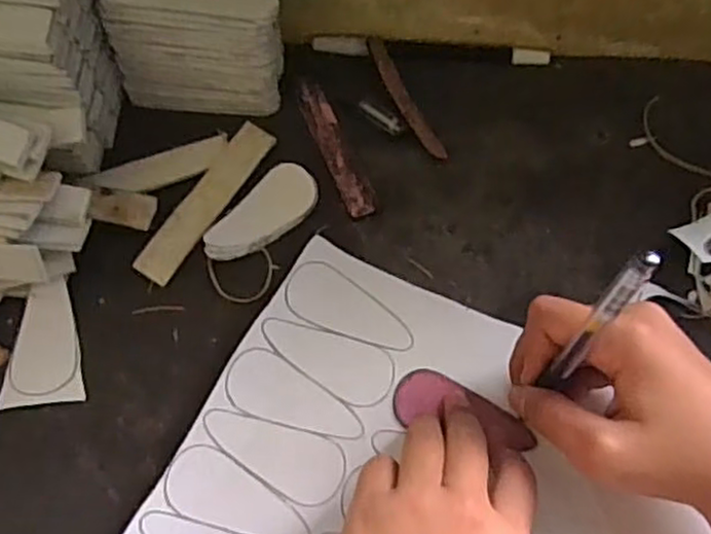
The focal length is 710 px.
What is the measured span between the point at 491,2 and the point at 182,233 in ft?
0.728

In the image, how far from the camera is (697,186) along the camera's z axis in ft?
1.300

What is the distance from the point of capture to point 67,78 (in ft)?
1.194

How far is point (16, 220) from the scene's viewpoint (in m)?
0.356

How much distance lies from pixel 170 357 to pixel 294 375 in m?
0.066

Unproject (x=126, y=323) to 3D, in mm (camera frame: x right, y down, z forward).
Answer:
(-120, 30, 375)

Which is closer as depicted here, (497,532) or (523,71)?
(497,532)

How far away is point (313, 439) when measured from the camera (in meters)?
0.349

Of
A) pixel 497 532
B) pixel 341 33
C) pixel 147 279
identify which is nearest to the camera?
pixel 497 532

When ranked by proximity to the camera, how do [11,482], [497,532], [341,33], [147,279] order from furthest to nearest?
1. [341,33]
2. [147,279]
3. [11,482]
4. [497,532]

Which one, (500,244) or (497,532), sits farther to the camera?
(500,244)

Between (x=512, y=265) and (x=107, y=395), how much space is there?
22.3 centimetres

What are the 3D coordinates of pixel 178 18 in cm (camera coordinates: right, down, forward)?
(-9.3, -13.1, 37.4)

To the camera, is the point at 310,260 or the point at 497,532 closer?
the point at 497,532

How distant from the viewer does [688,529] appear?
32.7cm

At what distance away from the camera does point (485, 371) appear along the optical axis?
36.0cm

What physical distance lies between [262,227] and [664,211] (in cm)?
22.3

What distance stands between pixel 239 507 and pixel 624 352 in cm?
18.7

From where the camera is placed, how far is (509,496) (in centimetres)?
29.1

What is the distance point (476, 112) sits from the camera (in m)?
0.429

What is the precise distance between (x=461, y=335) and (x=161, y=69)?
0.223 metres

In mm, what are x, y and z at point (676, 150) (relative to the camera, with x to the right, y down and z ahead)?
(187, -67, 410)

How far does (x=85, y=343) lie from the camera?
0.371 metres
